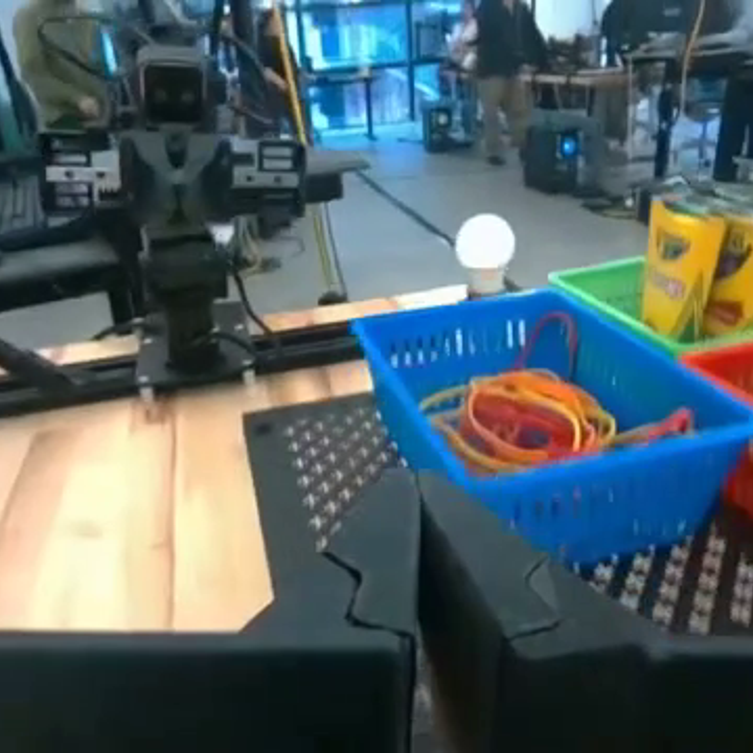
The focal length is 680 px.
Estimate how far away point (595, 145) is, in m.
4.577
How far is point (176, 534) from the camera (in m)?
0.506
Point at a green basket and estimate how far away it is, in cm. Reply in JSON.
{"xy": [611, 275], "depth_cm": 38.4}
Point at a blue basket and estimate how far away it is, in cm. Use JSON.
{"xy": [618, 503], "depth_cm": 23.0}
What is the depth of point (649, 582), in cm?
24.3
